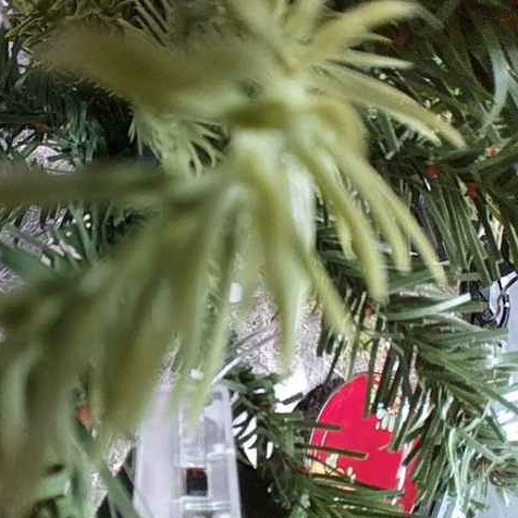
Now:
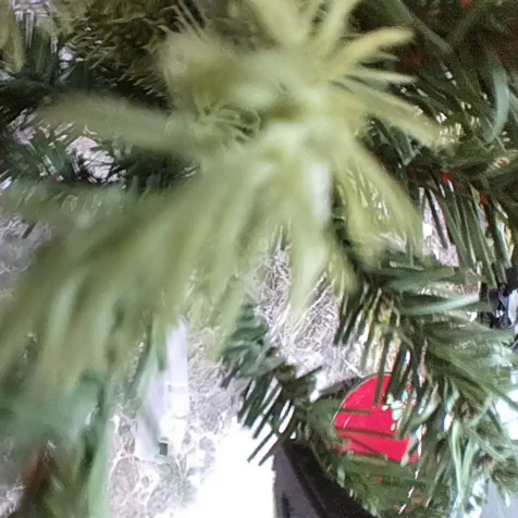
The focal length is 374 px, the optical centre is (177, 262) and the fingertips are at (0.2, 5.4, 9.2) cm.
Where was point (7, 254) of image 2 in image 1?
out of view
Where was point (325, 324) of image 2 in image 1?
[304, 327]
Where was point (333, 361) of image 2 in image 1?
[314, 364]
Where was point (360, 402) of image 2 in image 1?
[342, 405]
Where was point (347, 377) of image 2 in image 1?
[329, 378]
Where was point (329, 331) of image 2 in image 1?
[309, 334]
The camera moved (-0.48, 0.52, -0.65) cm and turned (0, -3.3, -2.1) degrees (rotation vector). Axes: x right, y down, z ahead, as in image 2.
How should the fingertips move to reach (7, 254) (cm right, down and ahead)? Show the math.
Same point in image 1: out of view, so can't triangulate
Depth by eye ≈ 24.5 cm
Right of the camera ≈ -12.0 cm
Down from the camera ≈ -0.6 cm
Offset = (right, down, depth) - fingertips = (-12.0, -0.6, 24.5) - (0.2, 5.4, 9.2) = (-12.2, -6.0, 15.3) cm
Between the fingers? no
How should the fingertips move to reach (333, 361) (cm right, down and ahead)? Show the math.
Same point in image 1: (314, 364)
Lens distortion: too large to triangulate
Depth by eye ≈ 29.3 cm
Right of the camera ≈ 13.3 cm
Down from the camera ≈ 8.5 cm
Offset = (right, down, depth) - fingertips = (13.3, 8.5, 29.3) - (0.2, 5.4, 9.2) = (13.1, 3.1, 20.1) cm
Between the fingers? no
